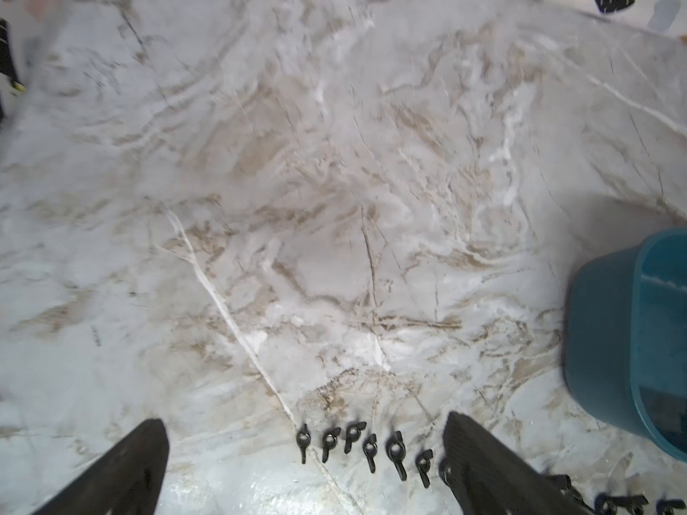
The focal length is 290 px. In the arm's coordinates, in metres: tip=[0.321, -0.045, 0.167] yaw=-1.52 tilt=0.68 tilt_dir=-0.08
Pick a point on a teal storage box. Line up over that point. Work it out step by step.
Teal storage box: pixel (636, 352)
Where the gripper would land: (287, 372)
Gap right in the picture ≈ 0.249 m
Gap up in the picture ≈ 0.015 m
Picture right, in the arm's axes = (cos(yaw), sin(yaw)) = (cos(-1.52), sin(-1.52)) = (0.051, -0.999)
Picture up, in the arm's axes = (-sin(yaw), cos(yaw)) = (0.999, 0.051)
Move = gap right × picture right + gap up × picture up = 0.249 × (0.051, -0.999) + 0.015 × (0.999, 0.051) = (0.028, -0.248) m
Target = tip + move = (0.321, -0.045) + (0.028, -0.248) = (0.349, -0.293) m
Distance to move = √(0.028² + (-0.248)²) = 0.250 m
Lined up before moving (within 0.02 m)? 0.250 ≥ 0.02, so no
